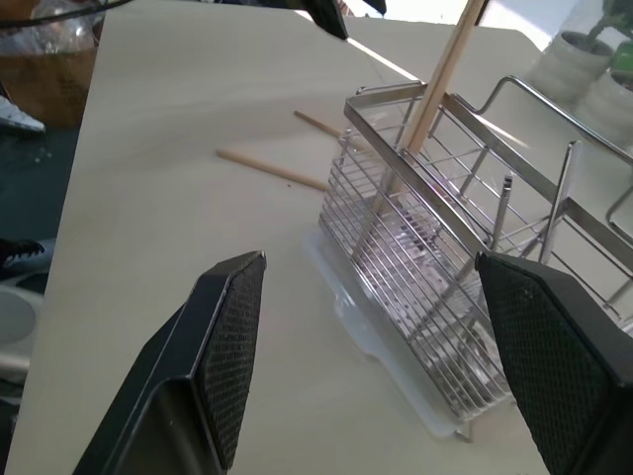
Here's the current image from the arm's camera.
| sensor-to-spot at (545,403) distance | 70 mm |
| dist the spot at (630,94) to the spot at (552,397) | 654 mm |
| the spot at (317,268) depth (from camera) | 330 mm |
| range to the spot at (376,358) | 288 mm |
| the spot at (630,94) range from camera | 534 mm |
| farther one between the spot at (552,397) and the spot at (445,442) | The spot at (445,442) |
